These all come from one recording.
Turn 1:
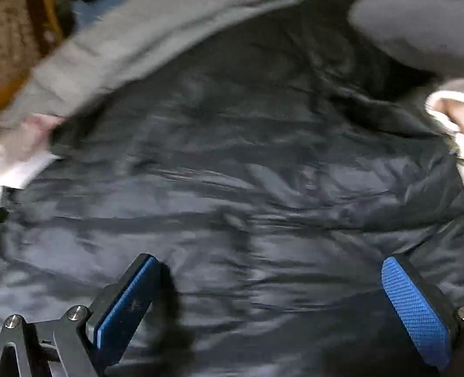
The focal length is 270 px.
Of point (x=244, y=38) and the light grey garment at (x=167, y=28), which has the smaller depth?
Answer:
Point (x=244, y=38).
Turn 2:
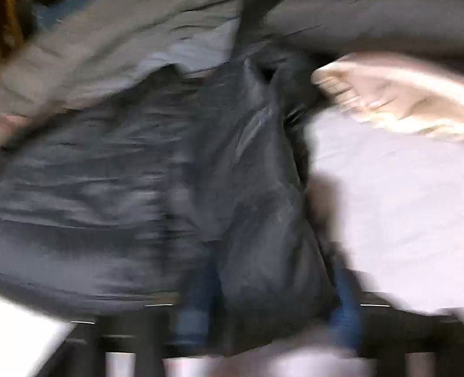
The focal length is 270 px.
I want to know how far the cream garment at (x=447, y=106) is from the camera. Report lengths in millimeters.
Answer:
Roughly 168 millimetres.
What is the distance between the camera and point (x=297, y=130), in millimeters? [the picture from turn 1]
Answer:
Roughly 229 millimetres.
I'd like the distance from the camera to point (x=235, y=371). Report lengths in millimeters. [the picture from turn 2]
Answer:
Roughly 119 millimetres.
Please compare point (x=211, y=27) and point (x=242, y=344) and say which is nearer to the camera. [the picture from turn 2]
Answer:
Point (x=242, y=344).
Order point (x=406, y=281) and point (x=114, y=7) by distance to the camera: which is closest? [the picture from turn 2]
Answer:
Point (x=406, y=281).
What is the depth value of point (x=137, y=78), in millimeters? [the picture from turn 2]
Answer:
Roughly 584 millimetres.
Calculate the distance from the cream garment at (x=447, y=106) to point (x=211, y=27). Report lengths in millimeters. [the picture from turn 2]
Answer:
Roughly 661 millimetres.
